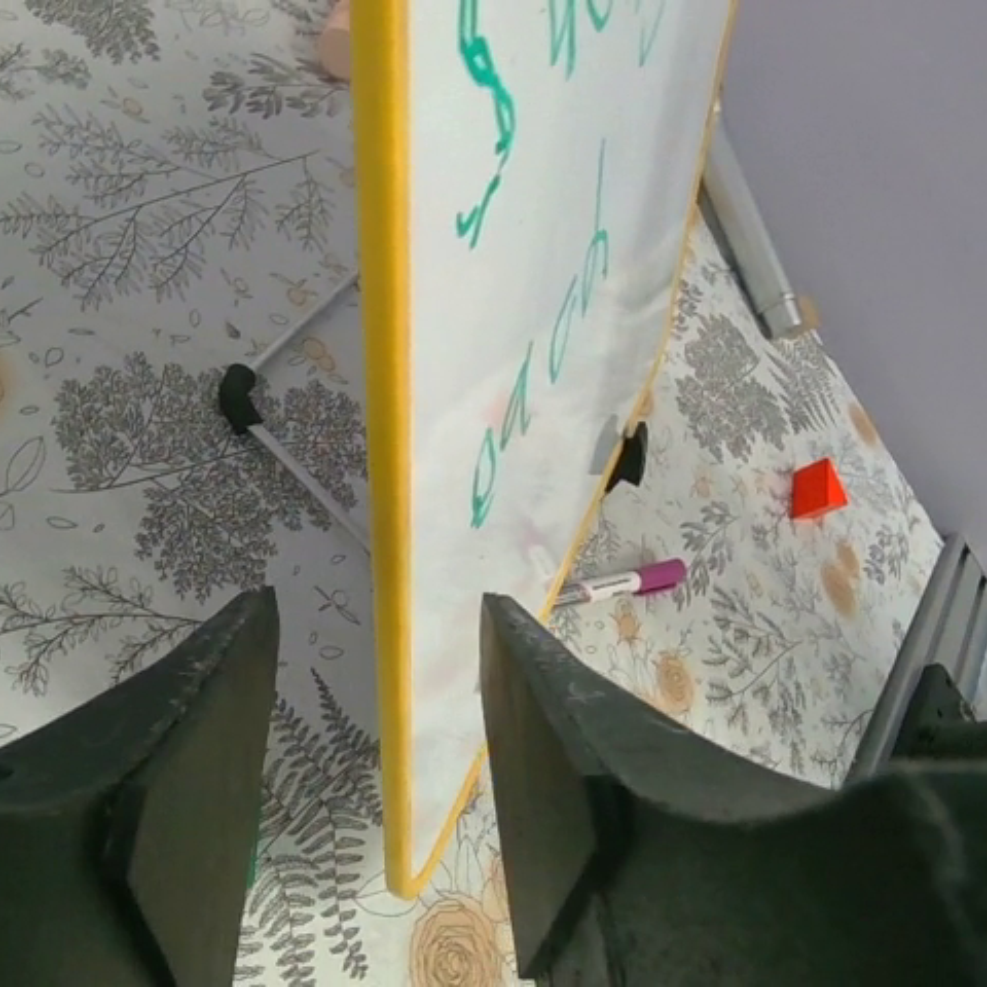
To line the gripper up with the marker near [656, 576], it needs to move 13 cm right.
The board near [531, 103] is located 10 cm from the end effector's fingertips.
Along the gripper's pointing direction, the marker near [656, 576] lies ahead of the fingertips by 17 cm.
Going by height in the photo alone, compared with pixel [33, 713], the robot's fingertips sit higher.
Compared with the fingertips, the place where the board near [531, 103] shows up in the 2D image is higher.
